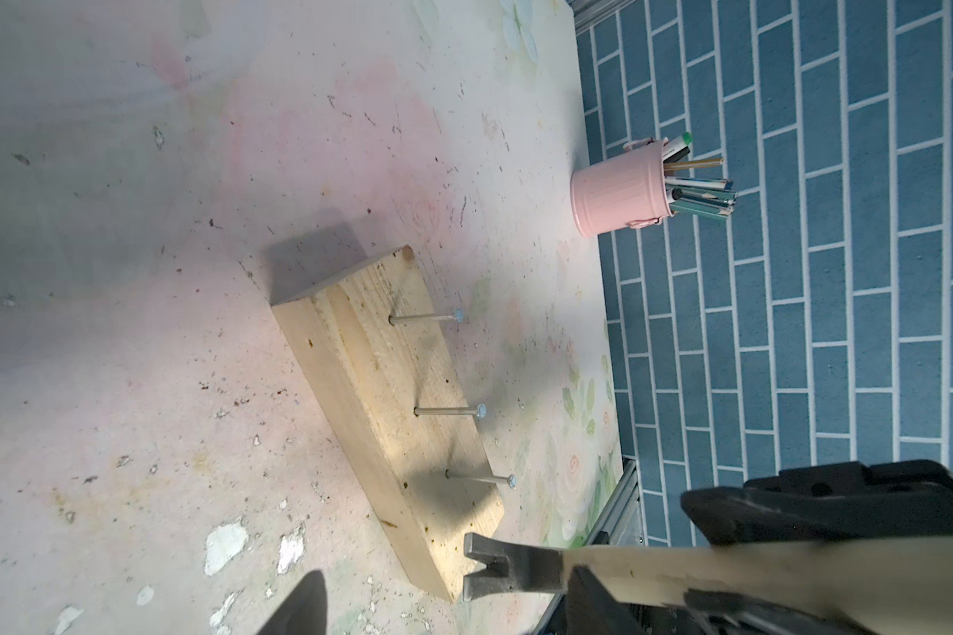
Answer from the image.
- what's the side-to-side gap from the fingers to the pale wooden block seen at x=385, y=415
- 3.3 centimeters to the left.
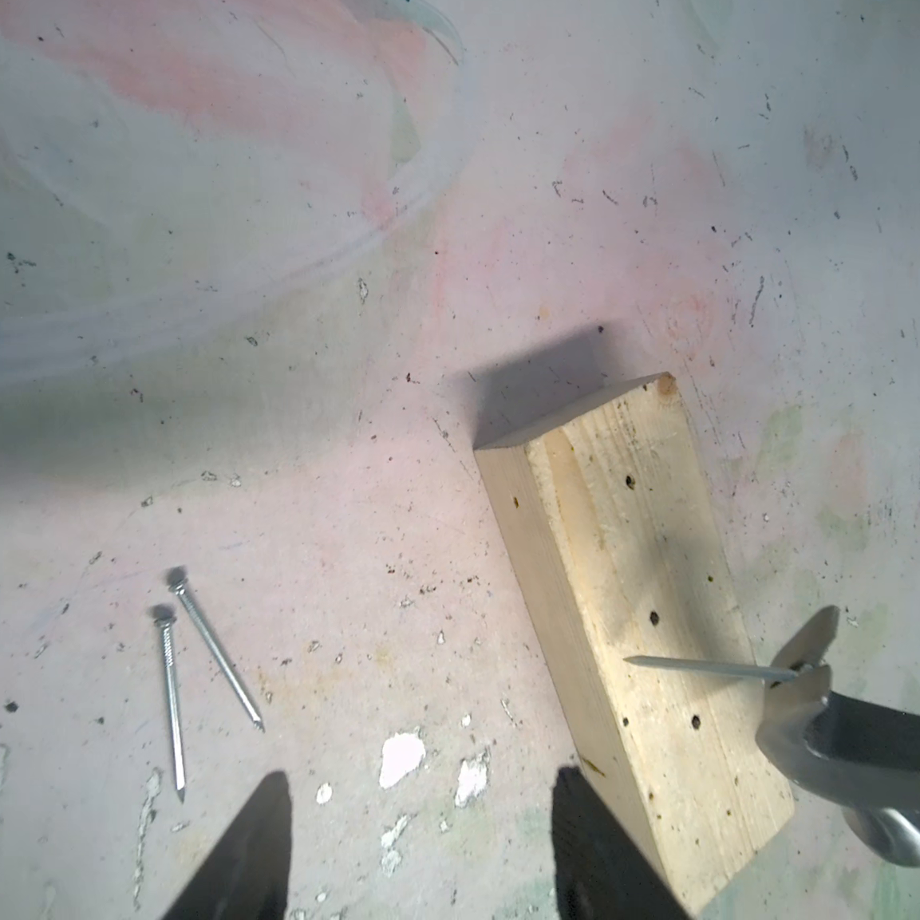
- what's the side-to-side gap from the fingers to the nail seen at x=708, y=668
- 11.6 centimeters to the right.
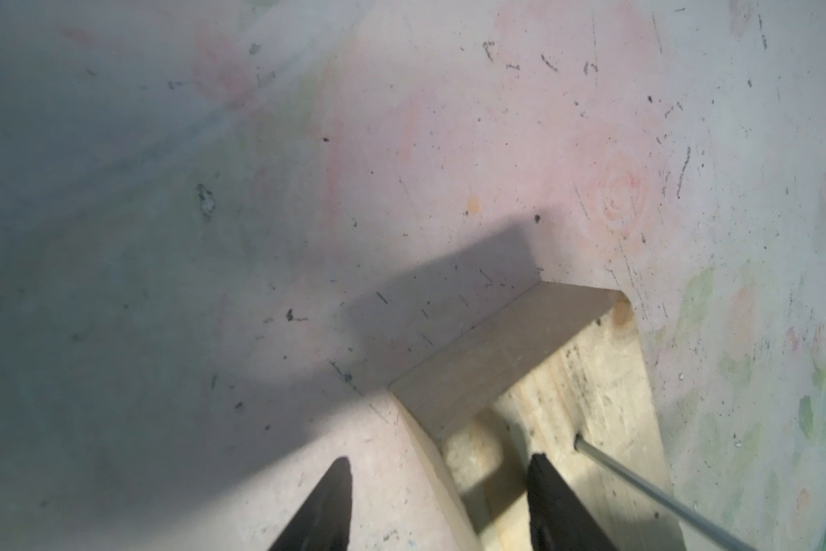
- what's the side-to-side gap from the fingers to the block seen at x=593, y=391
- 4.8 centimeters to the right.
